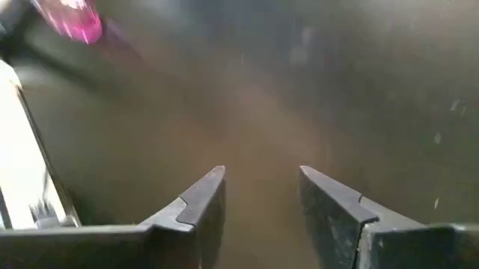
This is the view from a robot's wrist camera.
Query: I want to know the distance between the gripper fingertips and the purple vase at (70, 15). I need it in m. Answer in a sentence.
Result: It measures 0.39 m.
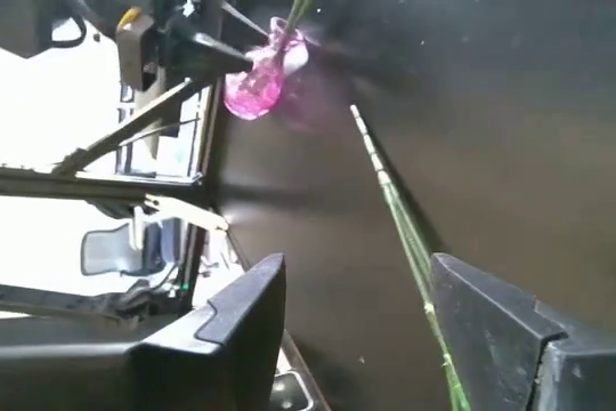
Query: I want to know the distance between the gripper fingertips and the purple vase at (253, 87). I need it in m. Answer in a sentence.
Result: It measures 0.34 m.
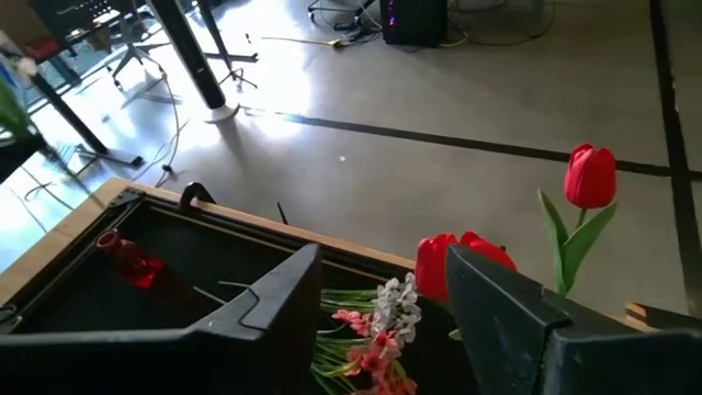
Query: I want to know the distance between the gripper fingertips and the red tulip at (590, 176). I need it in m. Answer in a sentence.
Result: It measures 0.21 m.
